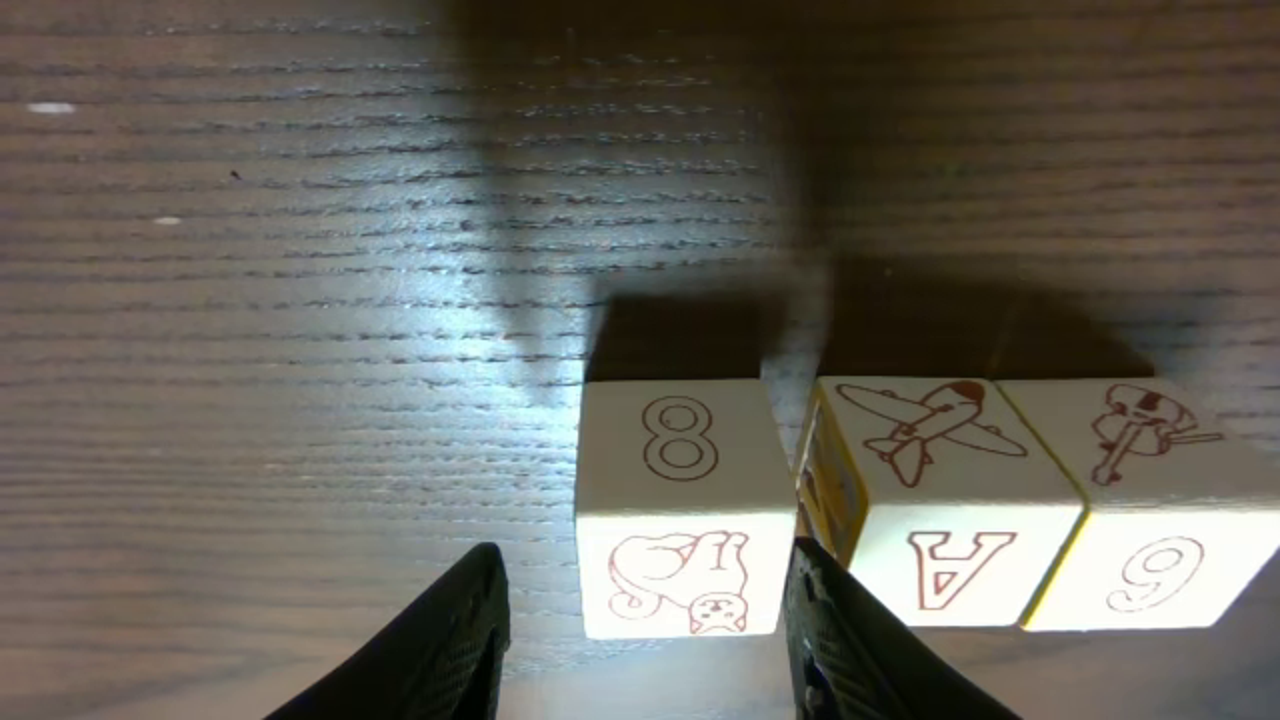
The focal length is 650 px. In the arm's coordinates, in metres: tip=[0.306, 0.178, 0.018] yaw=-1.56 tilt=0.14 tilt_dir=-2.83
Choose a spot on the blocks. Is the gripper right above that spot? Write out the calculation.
Blocks: at (681, 509)
Where the gripper would land: (632, 595)
Offset right in the picture: about 0.006 m
Offset up in the picture: about 0.018 m
Picture right, in the arm's axes = (cos(yaw), sin(yaw)) = (cos(-1.56), sin(-1.56)) = (0.011, -1.000)
Picture up, in the arm's axes = (-sin(yaw), cos(yaw)) = (1.000, 0.011)
Move = offset right * picture right + offset up * picture up = 0.006 * (0.011, -1.000) + 0.018 * (1.000, 0.011) = (0.018, -0.006) m
New position = tip + move = (0.306, 0.178) + (0.018, -0.006) = (0.324, 0.172) m
Length of the move = sqrt(0.018^2 + (-0.006)^2) = 0.019 m
Lined up (within 0.02 m)? 0.019 < 0.02, so yes
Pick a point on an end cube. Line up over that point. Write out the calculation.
End cube: at (1161, 503)
Where the gripper would land: (632, 595)
Offset right in the picture: about 0.072 m
Offset up in the picture: about 0.016 m
Picture right, in the arm's axes = (cos(yaw), sin(yaw)) = (cos(-1.56), sin(-1.56)) = (0.011, -1.000)
Picture up, in the arm's axes = (-sin(yaw), cos(yaw)) = (1.000, 0.011)
Move = offset right * picture right + offset up * picture up = 0.072 * (0.011, -1.000) + 0.016 * (1.000, 0.011) = (0.017, -0.072) m
New position = tip + move = (0.306, 0.178) + (0.017, -0.072) = (0.323, 0.106) m
Length of the move = sqrt(0.017^2 + (-0.072)^2) = 0.074 m
Already lined up (within 0.02 m)? 0.074 >= 0.02, so no
